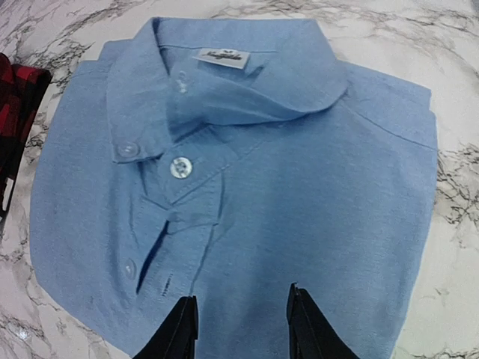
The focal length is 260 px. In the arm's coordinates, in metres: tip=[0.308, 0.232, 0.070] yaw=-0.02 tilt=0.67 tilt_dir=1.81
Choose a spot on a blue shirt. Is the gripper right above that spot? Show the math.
Blue shirt: at (223, 185)
Going straight down, the gripper lands at: (246, 290)
Error right in the image ≈ -0.012 m
Error up in the image ≈ 0.055 m
Image right, in the arm's axes = (cos(yaw), sin(yaw)) = (cos(-0.02), sin(-0.02)) = (1.000, -0.020)
Image up, in the arm's axes = (-sin(yaw), cos(yaw)) = (0.020, 1.000)
Move = error right × image right + error up × image up = -0.012 × (1.000, -0.020) + 0.055 × (0.020, 1.000) = (-0.011, 0.055) m
Goal = tip + move = (0.308, 0.232) + (-0.011, 0.055) = (0.297, 0.287) m
Distance to move = √((-0.011)² + 0.055²) = 0.056 m
Lined up (within 0.02 m)? 0.056 ≥ 0.02, so no
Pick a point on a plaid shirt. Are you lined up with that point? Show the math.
Plaid shirt: at (24, 84)
Going straight down, the gripper lands at: (246, 290)
Error right in the image ≈ -0.240 m
Error up in the image ≈ 0.173 m
Image right, in the arm's axes = (cos(yaw), sin(yaw)) = (cos(-0.02), sin(-0.02)) = (1.000, -0.020)
Image up, in the arm's axes = (-sin(yaw), cos(yaw)) = (0.020, 1.000)
Move = error right × image right + error up × image up = -0.240 × (1.000, -0.020) + 0.173 × (0.020, 1.000) = (-0.237, 0.178) m
Goal = tip + move = (0.308, 0.232) + (-0.237, 0.178) = (0.071, 0.410) m
Distance to move = √((-0.237)² + 0.178²) = 0.296 m
Lined up (within 0.02 m)? 0.296 ≥ 0.02, so no
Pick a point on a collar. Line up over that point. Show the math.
Collar: at (277, 78)
Going straight down, the gripper lands at: (246, 290)
Error right in the image ≈ 0.020 m
Error up in the image ≈ 0.112 m
Image right, in the arm's axes = (cos(yaw), sin(yaw)) = (cos(-0.02), sin(-0.02)) = (1.000, -0.020)
Image up, in the arm's axes = (-sin(yaw), cos(yaw)) = (0.020, 1.000)
Move = error right × image right + error up × image up = 0.020 × (1.000, -0.020) + 0.112 × (0.020, 1.000) = (0.022, 0.112) m
Goal = tip + move = (0.308, 0.232) + (0.022, 0.112) = (0.330, 0.344) m
Distance to move = √(0.022² + 0.112²) = 0.114 m
Already lined up (within 0.02 m)? 0.114 ≥ 0.02, so no
